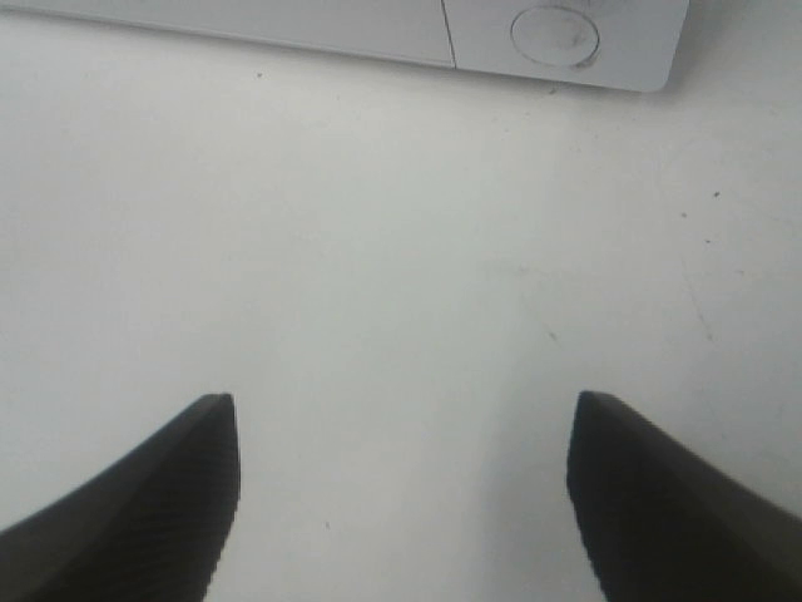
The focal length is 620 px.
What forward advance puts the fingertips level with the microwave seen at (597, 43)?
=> 16.7 centimetres
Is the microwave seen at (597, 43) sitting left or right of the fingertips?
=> right
